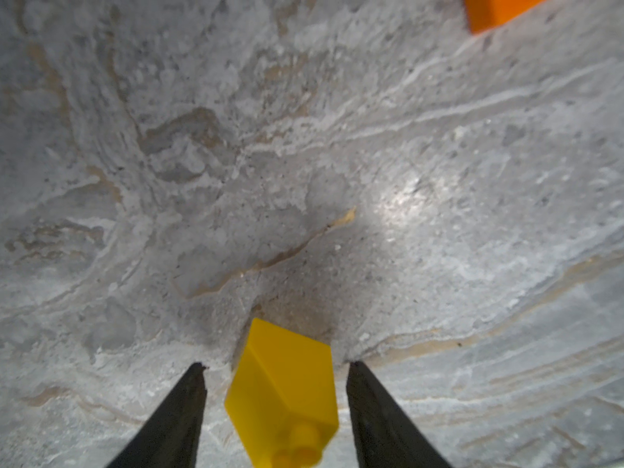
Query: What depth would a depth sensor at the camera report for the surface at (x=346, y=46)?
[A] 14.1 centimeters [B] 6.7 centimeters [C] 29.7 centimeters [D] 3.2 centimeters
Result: [B]
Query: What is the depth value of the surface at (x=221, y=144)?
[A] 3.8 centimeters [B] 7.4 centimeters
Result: [B]
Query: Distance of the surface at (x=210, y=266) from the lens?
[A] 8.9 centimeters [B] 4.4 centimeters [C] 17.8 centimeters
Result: [A]
